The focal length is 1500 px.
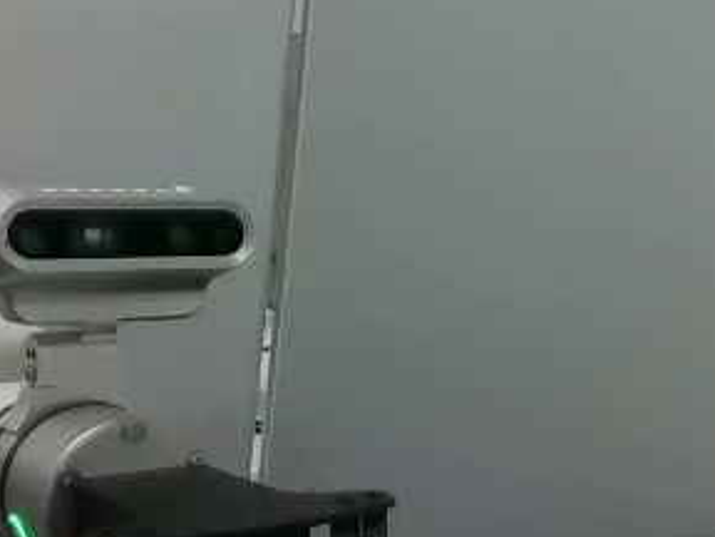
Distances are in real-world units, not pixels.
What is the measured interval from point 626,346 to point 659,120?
0.405ft

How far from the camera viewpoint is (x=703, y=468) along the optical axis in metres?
0.824

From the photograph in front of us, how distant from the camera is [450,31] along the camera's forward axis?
0.761 meters

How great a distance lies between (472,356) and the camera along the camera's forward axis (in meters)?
0.794

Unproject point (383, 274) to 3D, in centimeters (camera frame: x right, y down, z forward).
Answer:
(1.3, 0.3, 78.0)

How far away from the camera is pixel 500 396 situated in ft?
2.625

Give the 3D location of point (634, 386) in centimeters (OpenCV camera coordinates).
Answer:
(15.0, 6.5, 80.9)

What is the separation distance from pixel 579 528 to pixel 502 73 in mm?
254

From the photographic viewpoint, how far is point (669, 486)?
823 mm

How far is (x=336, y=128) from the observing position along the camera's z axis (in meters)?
0.764

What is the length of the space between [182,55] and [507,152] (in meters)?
0.169

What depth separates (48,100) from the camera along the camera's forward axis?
2.456ft

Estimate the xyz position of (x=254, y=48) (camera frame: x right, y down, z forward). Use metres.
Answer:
(-0.050, -0.108, 0.753)

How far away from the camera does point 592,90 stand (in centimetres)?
77.5

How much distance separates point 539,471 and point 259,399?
157mm

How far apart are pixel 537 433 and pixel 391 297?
112 mm

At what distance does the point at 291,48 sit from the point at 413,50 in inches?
2.38

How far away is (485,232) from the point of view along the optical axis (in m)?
0.782
